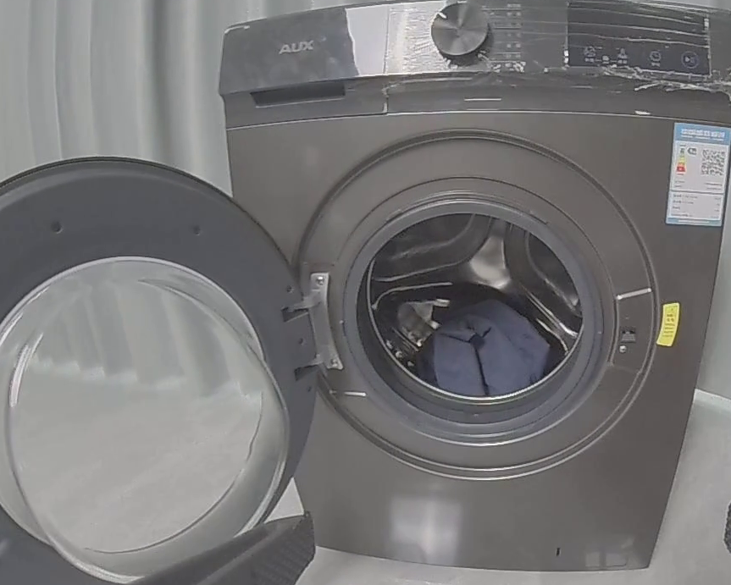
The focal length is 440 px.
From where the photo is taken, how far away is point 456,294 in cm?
80.9

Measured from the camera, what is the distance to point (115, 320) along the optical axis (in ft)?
4.771

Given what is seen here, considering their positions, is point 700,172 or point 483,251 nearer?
point 700,172

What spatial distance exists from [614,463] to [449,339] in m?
0.342

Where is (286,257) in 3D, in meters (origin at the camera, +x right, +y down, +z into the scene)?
(-0.100, -0.043, 0.570)

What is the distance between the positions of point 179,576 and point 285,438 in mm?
374

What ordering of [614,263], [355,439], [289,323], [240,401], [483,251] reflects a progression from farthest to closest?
[240,401]
[483,251]
[355,439]
[289,323]
[614,263]

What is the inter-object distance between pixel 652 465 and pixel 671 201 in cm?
36.8

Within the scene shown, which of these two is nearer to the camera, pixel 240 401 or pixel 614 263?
pixel 614 263

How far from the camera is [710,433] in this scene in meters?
0.839

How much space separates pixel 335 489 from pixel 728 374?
3.394 ft

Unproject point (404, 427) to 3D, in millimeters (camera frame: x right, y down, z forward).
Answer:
(48, 187, 605)

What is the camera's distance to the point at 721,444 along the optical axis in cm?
78.9

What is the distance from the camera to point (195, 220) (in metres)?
0.437

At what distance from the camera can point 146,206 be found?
1.320 ft

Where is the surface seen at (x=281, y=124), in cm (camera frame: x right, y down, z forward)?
(-10.4, -19.4, 51.5)

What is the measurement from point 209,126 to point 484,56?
36.16 inches

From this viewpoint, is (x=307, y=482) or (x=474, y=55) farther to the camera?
(x=307, y=482)

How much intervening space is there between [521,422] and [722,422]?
79.2 centimetres

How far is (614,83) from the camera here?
36.6cm

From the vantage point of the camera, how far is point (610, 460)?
1.668ft

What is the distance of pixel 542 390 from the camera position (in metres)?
0.565

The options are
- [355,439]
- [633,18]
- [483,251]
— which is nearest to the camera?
[633,18]
